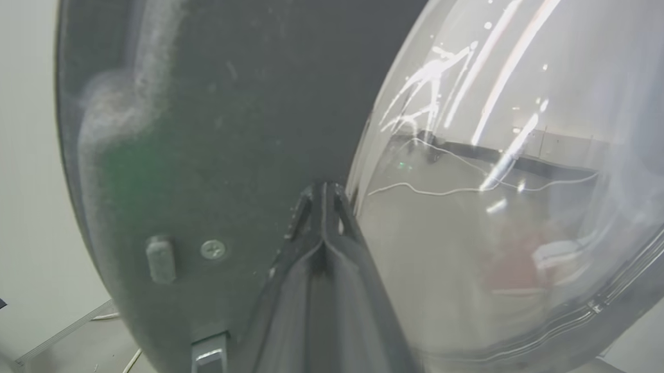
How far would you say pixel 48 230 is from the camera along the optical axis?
64.3cm

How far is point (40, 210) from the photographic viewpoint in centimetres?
61.6

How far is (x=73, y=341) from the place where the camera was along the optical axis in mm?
849

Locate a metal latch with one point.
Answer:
(208, 366)

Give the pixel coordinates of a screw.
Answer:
(212, 249)

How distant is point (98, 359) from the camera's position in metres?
0.796

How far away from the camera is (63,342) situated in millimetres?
850

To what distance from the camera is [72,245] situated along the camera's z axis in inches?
27.13

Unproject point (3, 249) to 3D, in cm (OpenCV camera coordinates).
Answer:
(-64.6, 12.5, 60.1)

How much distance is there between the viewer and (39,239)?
638 mm

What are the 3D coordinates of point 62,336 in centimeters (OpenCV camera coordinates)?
(-65.8, 36.8, 76.4)

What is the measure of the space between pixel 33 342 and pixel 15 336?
48 millimetres

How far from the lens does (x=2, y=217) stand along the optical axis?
1.893 ft

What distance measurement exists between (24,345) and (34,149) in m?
0.478
